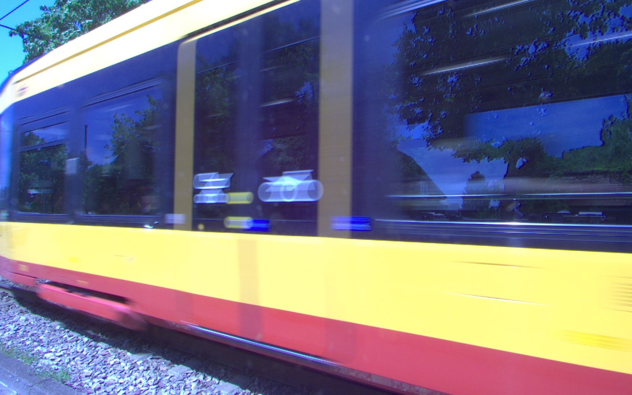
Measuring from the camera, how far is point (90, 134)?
764 centimetres

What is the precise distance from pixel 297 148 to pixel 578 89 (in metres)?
3.00

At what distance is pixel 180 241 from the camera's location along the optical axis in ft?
10.0

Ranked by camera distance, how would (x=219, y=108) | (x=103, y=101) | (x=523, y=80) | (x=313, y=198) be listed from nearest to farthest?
(x=313, y=198) < (x=523, y=80) < (x=219, y=108) < (x=103, y=101)

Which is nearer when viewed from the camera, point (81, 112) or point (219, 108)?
point (219, 108)

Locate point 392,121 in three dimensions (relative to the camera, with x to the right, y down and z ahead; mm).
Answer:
(976, -932, 4679)

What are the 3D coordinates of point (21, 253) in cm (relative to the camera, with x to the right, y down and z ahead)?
(-396, 72, 487)

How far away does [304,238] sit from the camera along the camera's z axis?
2364 millimetres

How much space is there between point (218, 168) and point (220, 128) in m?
0.30

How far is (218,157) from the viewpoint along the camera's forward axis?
9.26 feet

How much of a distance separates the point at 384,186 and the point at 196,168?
1.56 m

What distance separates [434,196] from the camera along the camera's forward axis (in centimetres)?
204

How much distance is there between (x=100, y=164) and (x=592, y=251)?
8.88m

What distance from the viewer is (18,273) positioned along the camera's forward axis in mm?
4958

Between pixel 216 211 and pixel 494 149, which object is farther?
pixel 216 211

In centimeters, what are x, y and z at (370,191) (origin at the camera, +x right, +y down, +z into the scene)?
(37, -4, 249)

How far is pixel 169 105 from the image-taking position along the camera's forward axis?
3524mm

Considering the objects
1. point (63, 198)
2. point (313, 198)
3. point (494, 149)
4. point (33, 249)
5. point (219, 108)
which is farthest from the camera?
point (33, 249)

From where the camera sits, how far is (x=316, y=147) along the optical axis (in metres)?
2.37

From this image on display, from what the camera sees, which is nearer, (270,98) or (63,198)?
(270,98)

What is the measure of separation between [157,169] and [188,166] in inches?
21.0

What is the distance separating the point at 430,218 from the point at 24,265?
535cm

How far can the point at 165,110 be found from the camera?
11.1 feet
